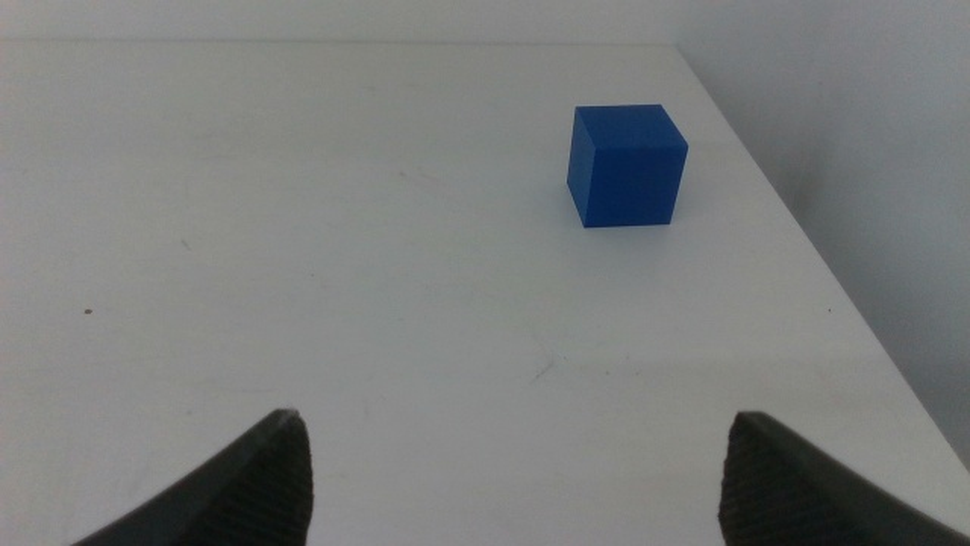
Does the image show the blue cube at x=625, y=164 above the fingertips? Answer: Yes
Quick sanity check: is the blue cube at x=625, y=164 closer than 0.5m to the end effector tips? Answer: Yes
